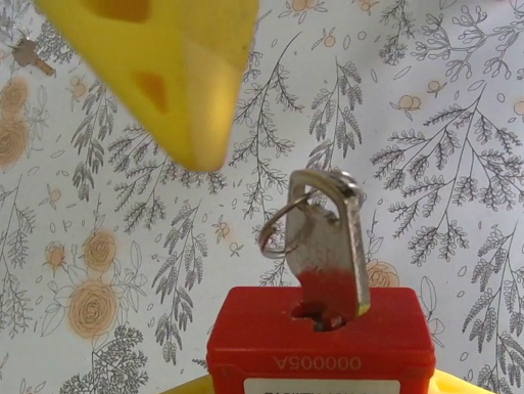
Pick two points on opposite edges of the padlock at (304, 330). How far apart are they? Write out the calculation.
Actual size ≈ 3.7 cm
Edges: (212, 330), (428, 330)
Size in the image = 428 - 212 = 216 px
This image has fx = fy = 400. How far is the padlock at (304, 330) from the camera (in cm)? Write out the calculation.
Depth = focal length × actual size / size in the image = 400 × 3.7 / 216 = 6.9 cm
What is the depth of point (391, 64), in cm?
26.5
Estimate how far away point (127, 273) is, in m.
0.279
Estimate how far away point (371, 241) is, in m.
0.245
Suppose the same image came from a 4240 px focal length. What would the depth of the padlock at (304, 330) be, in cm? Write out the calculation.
Depth = focal length × actual size / size in the image = 4240 × 3.7 / 216 = 72.6 cm
